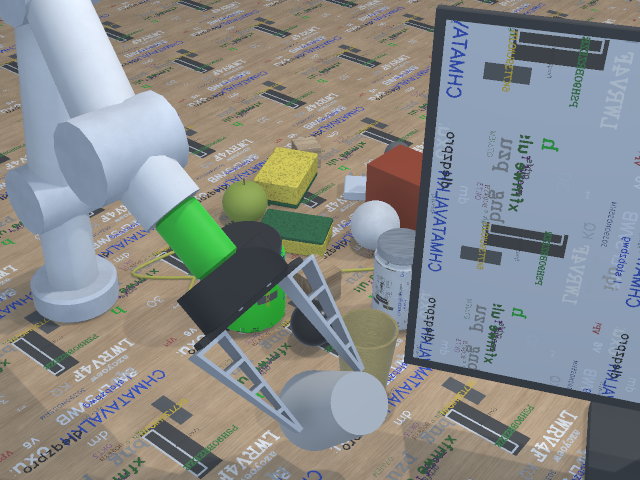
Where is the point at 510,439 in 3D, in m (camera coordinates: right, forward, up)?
(0.200, 0.929, -0.209)

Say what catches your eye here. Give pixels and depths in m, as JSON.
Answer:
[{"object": "sponge", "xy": [287, 176], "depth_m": 1.287}, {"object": "cup", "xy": [333, 407], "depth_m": 0.736}]

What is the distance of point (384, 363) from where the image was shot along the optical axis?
3.028ft

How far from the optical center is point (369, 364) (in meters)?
0.915

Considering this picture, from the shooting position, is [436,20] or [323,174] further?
[323,174]

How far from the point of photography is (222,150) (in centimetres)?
142.6

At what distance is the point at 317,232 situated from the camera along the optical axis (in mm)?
1190

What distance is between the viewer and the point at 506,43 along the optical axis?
699mm

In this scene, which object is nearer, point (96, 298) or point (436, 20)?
point (436, 20)

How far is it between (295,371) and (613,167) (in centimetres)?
44.0

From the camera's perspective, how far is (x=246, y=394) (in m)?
0.760

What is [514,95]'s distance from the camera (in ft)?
2.366

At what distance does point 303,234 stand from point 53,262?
1.068ft

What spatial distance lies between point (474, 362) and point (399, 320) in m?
0.177

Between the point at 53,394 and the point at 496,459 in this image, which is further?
the point at 53,394

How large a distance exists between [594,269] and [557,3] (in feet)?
4.481

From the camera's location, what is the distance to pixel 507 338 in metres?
0.860

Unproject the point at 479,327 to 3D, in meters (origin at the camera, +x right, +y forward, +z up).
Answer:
(0.155, 0.862, -0.085)
